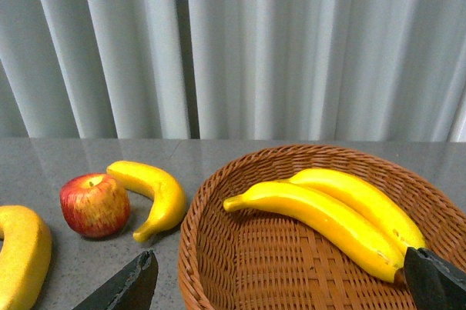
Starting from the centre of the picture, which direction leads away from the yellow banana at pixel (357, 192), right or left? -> left
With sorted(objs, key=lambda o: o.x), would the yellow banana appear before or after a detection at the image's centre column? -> after
